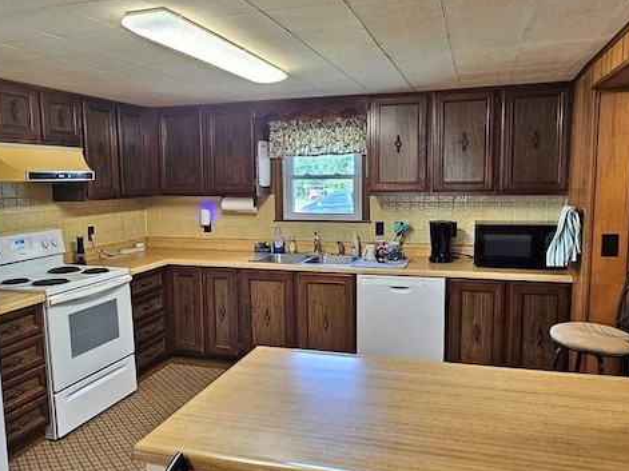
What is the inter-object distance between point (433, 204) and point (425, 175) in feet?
1.29

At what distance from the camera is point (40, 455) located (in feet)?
9.79

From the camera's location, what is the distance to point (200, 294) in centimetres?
439

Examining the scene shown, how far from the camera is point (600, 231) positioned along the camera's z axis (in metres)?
3.15

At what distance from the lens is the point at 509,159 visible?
388 centimetres

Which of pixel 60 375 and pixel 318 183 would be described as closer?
pixel 60 375

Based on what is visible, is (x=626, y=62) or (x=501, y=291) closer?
(x=626, y=62)

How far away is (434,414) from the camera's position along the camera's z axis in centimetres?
138

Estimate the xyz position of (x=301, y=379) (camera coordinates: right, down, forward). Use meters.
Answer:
(-0.04, 0.45, 1.62)

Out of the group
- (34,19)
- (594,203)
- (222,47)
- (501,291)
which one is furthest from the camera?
(501,291)

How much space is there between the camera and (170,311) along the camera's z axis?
446 cm

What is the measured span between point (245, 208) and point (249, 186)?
25cm

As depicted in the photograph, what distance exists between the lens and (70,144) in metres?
3.76

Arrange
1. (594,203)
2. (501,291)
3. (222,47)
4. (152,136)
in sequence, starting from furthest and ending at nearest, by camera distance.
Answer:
(152,136) > (501,291) > (594,203) > (222,47)

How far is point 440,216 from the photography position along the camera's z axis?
436 cm

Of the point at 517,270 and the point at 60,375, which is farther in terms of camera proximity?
the point at 517,270

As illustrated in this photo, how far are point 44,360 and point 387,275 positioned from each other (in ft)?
7.73

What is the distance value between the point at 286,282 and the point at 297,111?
142 cm

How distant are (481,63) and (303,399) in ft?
7.95

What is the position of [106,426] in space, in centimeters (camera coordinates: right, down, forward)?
(-136, 125, 334)

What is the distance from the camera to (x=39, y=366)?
9.94 ft

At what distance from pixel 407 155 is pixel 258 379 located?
9.32 ft

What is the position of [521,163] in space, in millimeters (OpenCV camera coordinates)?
(1520, -529, 3866)
